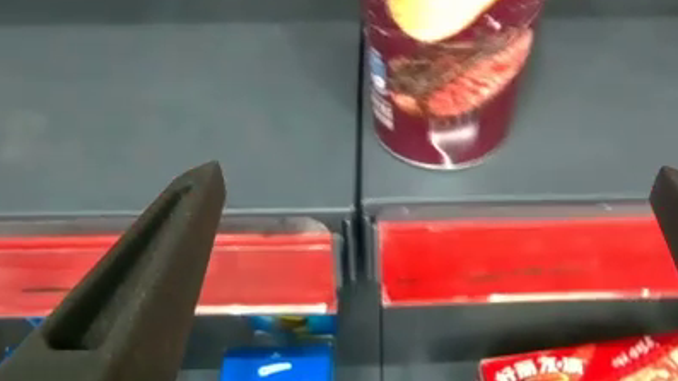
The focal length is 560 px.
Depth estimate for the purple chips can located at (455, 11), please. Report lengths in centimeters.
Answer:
18.4 centimeters
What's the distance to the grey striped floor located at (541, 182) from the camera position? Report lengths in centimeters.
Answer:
not in this picture
